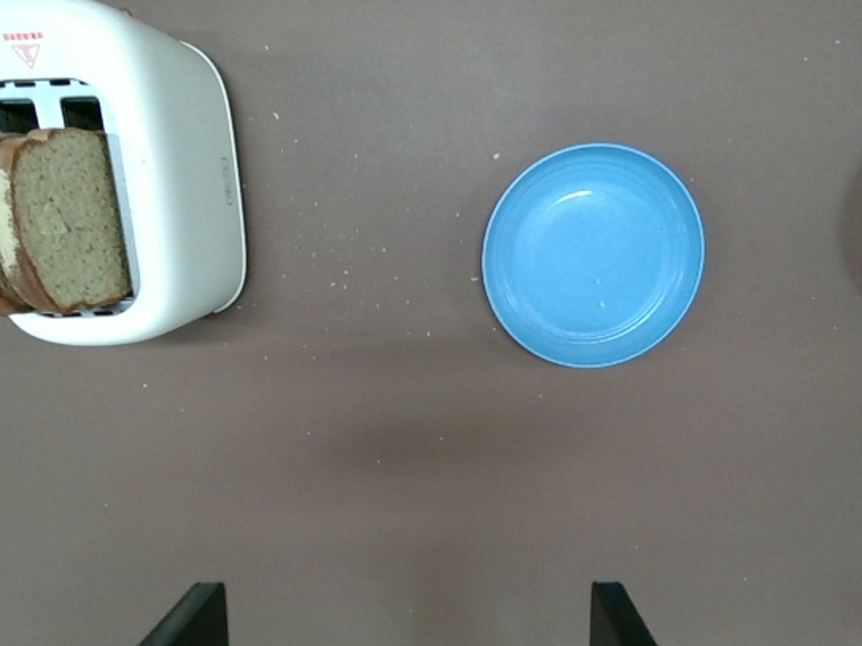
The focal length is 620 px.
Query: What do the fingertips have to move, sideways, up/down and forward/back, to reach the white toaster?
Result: Left by 9.7 inches, up by 9.0 inches, forward by 9.2 inches
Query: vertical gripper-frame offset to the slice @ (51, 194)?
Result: Up by 5.6 inches
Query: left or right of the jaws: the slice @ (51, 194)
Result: Left
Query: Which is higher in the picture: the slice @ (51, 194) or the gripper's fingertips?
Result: The slice @ (51, 194)
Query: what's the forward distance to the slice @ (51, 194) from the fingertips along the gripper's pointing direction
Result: Around 8.1 inches
